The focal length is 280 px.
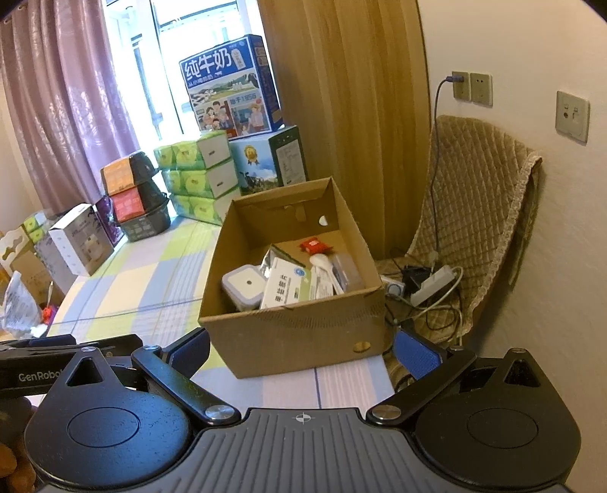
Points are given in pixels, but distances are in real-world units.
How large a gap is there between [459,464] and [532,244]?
2.374 ft

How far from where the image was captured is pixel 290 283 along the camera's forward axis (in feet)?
1.30

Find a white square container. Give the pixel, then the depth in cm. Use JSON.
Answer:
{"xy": [247, 283], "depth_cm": 40.5}

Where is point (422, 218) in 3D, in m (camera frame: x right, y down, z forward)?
(0.416, -0.153, 0.922)

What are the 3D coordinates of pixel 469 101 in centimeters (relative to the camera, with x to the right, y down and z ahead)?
(46.1, -44.5, 59.6)

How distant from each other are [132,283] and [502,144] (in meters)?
0.94

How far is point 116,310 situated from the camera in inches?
21.83

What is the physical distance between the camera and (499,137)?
19.21 inches

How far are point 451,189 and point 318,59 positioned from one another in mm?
542

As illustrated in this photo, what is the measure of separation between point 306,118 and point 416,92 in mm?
384

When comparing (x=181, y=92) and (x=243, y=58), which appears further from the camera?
(x=181, y=92)

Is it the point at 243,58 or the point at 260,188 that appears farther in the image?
the point at 260,188

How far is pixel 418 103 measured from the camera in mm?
783

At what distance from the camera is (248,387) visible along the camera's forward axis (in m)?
0.37

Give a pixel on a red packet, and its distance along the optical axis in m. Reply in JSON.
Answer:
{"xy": [315, 245], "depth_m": 0.555}

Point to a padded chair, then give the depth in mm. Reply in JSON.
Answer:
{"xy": [478, 212], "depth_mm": 628}

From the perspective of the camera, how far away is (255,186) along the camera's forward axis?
0.76 m

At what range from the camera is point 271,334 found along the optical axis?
32.0 centimetres

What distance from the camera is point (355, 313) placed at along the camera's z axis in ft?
1.02

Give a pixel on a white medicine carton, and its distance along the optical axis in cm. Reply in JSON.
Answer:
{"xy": [285, 290], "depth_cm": 38.2}

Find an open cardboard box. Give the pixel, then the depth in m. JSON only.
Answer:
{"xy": [296, 338], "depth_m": 0.327}

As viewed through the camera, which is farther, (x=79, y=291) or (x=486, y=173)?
(x=79, y=291)
